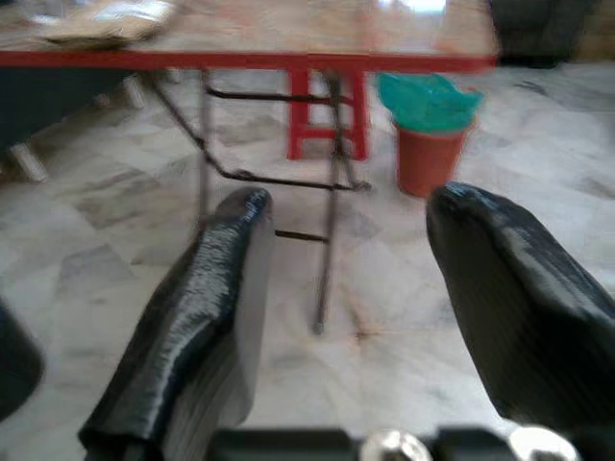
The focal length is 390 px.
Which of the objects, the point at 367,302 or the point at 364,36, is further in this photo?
the point at 367,302

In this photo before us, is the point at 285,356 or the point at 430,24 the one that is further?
the point at 285,356

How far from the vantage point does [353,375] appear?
873 millimetres

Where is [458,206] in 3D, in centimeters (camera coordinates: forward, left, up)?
(8.1, -3.3, 0.4)

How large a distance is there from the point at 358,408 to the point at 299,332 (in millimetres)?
229

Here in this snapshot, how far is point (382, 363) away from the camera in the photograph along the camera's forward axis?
887 mm

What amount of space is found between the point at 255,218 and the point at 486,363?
0.172 feet

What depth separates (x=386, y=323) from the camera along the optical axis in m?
0.966

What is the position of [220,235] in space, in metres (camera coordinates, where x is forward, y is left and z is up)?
(0.068, 0.014, -0.002)

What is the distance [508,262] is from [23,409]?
1.114 meters

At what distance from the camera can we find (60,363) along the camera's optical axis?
3.098ft

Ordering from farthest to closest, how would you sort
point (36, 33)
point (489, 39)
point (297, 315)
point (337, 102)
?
point (297, 315), point (337, 102), point (36, 33), point (489, 39)

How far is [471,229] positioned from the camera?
0.075 meters

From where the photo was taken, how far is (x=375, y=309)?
3.273ft

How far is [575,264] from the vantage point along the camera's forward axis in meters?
0.062

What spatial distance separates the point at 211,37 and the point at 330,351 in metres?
0.713

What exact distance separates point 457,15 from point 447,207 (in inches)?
19.14

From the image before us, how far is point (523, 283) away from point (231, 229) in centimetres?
4.9

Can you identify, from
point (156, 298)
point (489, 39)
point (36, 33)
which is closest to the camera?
point (156, 298)

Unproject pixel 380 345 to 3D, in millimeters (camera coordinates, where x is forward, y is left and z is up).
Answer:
(923, -185, -289)

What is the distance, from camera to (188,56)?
0.439m

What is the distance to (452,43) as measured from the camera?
399 mm

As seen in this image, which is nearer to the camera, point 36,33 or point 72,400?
point 36,33
